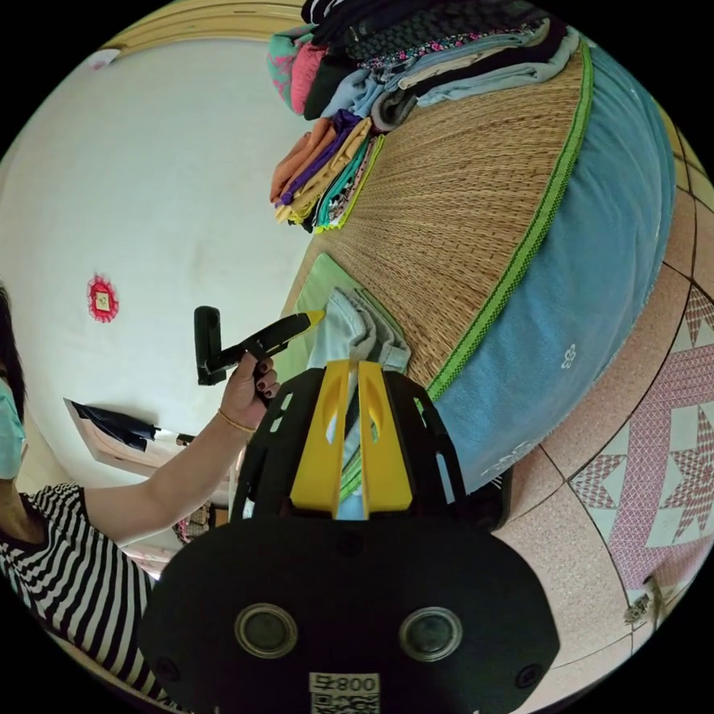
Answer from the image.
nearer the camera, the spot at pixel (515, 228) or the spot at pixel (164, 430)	the spot at pixel (515, 228)
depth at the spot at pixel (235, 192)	844 millimetres
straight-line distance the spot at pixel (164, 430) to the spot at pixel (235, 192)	1886 millimetres
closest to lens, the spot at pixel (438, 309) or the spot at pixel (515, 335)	the spot at pixel (515, 335)
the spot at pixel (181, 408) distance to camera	1411 millimetres
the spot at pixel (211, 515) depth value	2170 millimetres
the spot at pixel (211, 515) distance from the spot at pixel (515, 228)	3617 millimetres
